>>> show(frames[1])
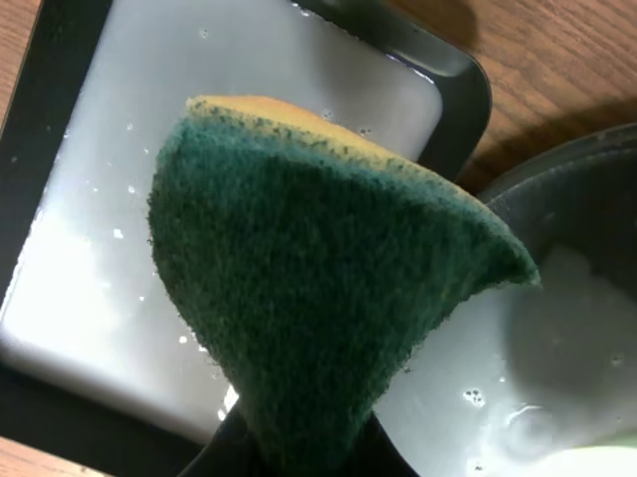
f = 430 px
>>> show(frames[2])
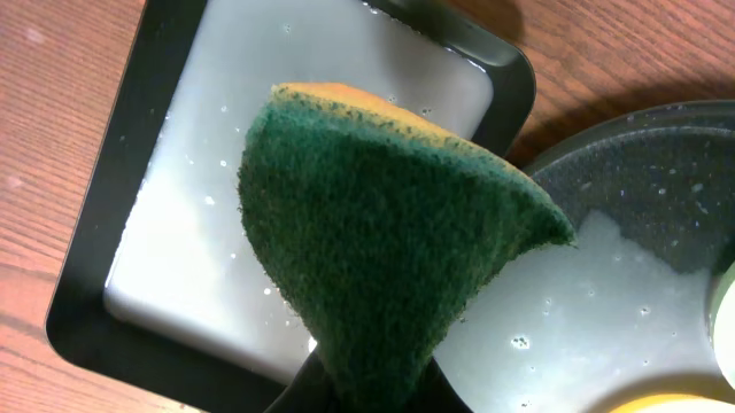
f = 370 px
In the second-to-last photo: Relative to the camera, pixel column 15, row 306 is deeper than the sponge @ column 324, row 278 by 17.4 centimeters.
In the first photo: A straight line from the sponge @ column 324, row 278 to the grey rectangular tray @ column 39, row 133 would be 19.6 centimeters long.
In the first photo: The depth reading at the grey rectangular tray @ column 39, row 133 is 19.7 centimeters.
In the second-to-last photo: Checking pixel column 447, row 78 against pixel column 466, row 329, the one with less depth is pixel column 447, row 78.
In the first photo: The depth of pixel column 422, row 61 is 21.2 centimeters.
